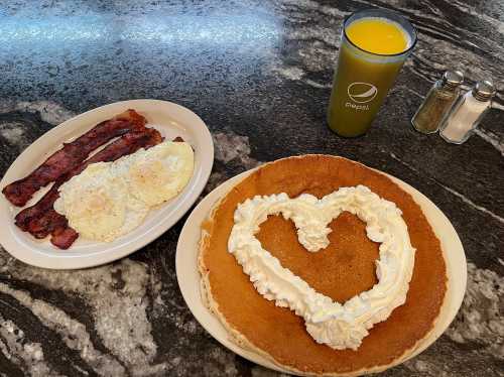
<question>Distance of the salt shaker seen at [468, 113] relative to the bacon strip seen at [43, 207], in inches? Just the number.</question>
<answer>18.1</answer>
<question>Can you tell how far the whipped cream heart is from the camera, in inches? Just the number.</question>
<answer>21.8</answer>
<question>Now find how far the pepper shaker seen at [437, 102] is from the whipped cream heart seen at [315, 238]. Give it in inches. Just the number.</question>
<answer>8.8</answer>
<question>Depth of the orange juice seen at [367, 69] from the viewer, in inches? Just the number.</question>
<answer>23.1</answer>
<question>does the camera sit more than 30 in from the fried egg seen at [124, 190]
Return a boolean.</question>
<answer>False</answer>
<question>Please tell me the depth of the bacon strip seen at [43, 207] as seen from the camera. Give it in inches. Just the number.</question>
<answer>24.3</answer>
